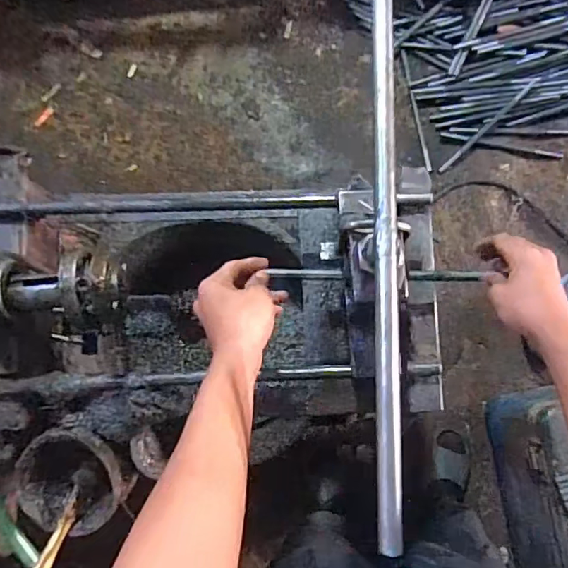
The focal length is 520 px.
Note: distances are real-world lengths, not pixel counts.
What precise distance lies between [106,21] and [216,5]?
0.281 metres

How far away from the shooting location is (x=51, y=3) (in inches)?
58.48

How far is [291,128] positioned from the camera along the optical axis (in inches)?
55.92

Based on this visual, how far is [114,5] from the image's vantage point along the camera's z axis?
1.476 metres

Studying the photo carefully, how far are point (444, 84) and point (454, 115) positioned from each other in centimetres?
8.7

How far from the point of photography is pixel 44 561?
62.2 centimetres

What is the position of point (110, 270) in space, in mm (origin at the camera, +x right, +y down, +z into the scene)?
(-181, -11, 594)

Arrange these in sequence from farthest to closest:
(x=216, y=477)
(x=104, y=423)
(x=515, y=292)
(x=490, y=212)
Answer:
(x=490, y=212) > (x=104, y=423) > (x=515, y=292) > (x=216, y=477)

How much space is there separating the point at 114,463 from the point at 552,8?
1528 mm

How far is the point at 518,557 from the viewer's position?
1.170 m

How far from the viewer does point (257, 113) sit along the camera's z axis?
4.709ft

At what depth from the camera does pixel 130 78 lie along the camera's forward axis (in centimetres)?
146.8

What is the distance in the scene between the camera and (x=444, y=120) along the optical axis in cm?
138.4

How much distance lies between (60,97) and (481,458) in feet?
4.654

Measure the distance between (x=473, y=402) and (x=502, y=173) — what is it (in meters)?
0.610

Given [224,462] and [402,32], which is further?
[402,32]

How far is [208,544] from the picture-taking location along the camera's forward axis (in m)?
0.347

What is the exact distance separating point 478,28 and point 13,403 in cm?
138.1

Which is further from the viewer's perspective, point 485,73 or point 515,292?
point 485,73

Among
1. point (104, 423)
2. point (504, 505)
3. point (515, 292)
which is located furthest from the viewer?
point (504, 505)

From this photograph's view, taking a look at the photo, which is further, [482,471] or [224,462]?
[482,471]

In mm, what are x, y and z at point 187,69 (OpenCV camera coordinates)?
(-238, -549, 1464)

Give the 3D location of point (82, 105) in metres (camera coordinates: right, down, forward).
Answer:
(-0.499, -0.445, 1.465)
